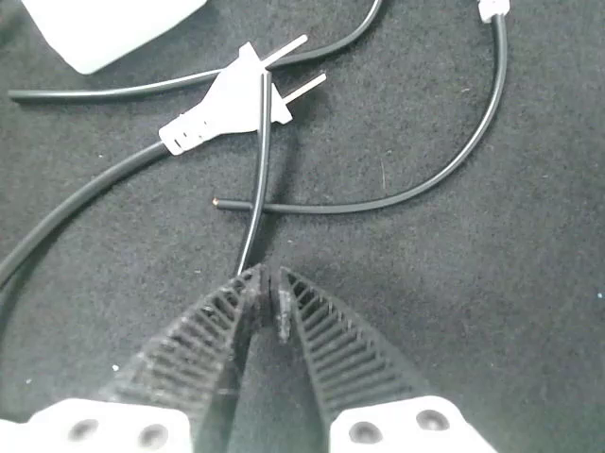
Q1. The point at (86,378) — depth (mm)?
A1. 131

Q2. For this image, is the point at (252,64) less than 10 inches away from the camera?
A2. yes

